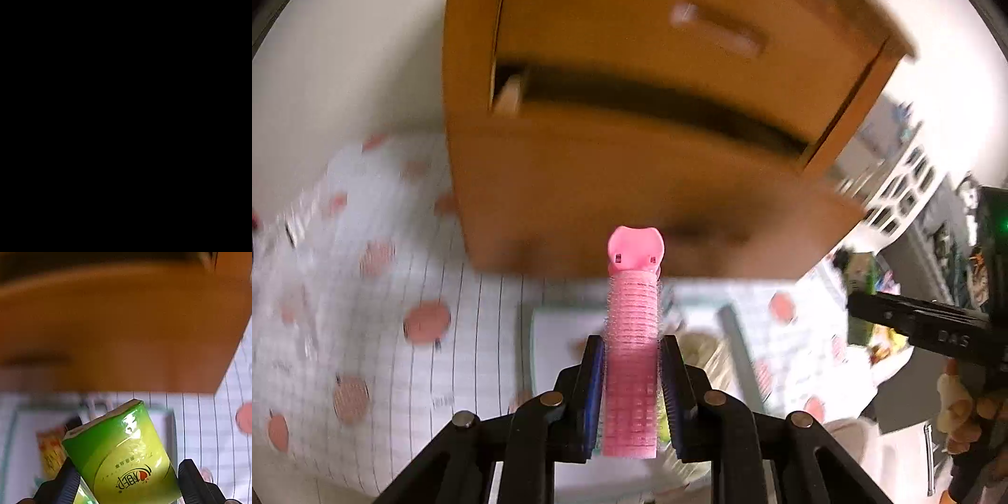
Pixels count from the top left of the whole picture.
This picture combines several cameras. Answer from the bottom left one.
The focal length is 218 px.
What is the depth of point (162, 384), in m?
0.222
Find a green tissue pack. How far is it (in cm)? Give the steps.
Position in the image: (123, 466)
Edges: (88, 485), (163, 446)
Apparent size = sqrt((163 - 88)^2 + (485 - 446)^2) = 85 px
True size: about 4.2 cm
Distance = focal length * true size / apparent size = 218 * 4.2 / 85 = 10.8 cm
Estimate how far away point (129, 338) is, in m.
0.164
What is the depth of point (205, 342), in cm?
15.9
